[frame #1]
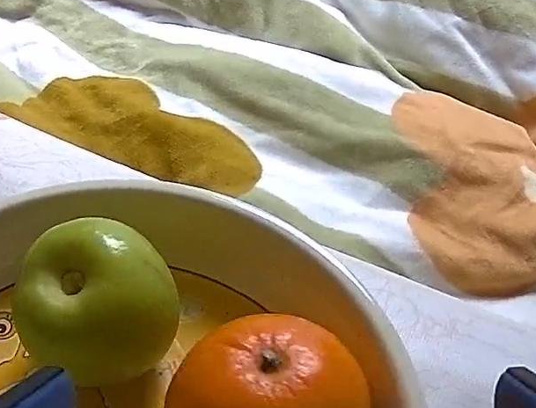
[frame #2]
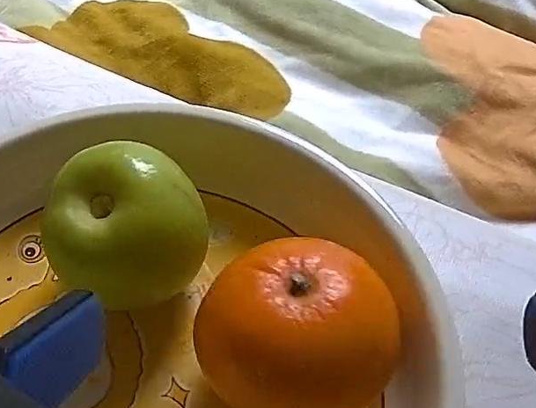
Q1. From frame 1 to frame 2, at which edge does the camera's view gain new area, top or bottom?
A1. bottom

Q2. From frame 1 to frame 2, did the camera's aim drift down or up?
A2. down

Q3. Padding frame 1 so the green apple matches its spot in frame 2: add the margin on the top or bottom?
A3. bottom

